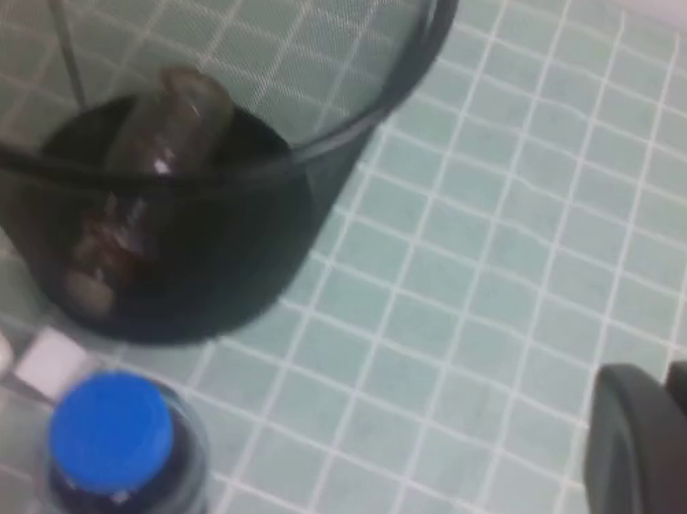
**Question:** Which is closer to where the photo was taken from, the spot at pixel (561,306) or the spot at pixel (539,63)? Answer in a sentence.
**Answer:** Measured from the camera, the closer of the spot at pixel (561,306) and the spot at pixel (539,63) is the spot at pixel (561,306).

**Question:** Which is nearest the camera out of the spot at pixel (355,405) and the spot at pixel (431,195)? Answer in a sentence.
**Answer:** When the spot at pixel (355,405) and the spot at pixel (431,195) are compared by distance to the camera, the closer is the spot at pixel (355,405).

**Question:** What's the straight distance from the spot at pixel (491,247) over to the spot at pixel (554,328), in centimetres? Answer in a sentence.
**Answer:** In the real scene, the spot at pixel (491,247) and the spot at pixel (554,328) are separated by 7.3 cm, point to point.

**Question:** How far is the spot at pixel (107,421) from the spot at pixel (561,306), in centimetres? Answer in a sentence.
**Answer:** The spot at pixel (107,421) and the spot at pixel (561,306) sit about 35.6 cm from each other.

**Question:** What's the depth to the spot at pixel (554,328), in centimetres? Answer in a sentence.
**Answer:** The camera is separated from the spot at pixel (554,328) by 57.8 cm.

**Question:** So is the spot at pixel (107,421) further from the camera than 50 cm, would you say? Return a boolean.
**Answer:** false

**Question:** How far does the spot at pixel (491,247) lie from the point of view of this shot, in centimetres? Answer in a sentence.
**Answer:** In camera coordinates, the spot at pixel (491,247) has a depth of 60.0 cm.

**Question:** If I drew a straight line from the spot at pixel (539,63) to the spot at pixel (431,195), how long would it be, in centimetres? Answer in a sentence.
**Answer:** Taking depth into account, the spot at pixel (539,63) and the spot at pixel (431,195) are 16.3 cm apart.

